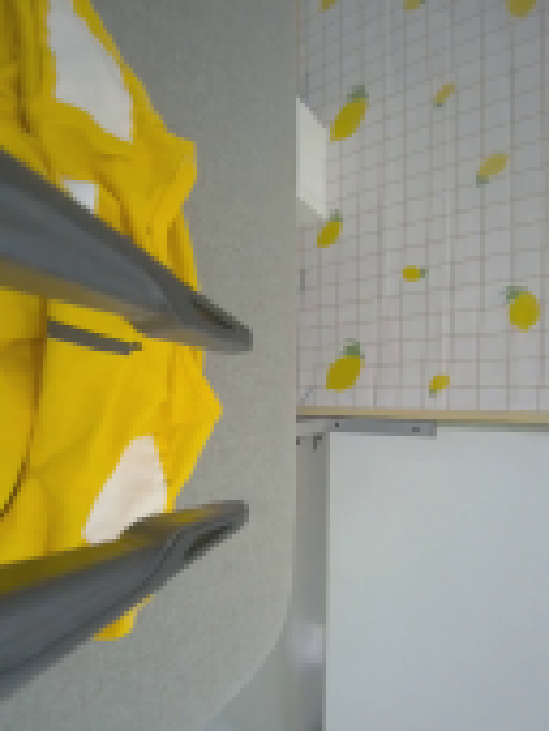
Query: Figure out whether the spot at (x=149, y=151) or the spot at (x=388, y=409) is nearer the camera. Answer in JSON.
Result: {"value": "spot at (x=149, y=151)"}
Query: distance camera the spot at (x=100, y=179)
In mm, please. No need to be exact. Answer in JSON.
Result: {"value_mm": 220}
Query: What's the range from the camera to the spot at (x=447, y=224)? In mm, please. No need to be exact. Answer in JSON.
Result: {"value_mm": 774}
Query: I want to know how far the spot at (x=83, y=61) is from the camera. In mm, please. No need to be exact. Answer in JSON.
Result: {"value_mm": 199}
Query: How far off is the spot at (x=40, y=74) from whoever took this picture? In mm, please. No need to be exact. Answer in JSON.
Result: {"value_mm": 185}
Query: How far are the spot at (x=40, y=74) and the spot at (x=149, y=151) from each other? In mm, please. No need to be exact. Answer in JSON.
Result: {"value_mm": 63}
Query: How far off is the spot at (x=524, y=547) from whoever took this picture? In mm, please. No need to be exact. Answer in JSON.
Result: {"value_mm": 780}
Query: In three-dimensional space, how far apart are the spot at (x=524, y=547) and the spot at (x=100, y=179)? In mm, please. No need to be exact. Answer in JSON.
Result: {"value_mm": 994}
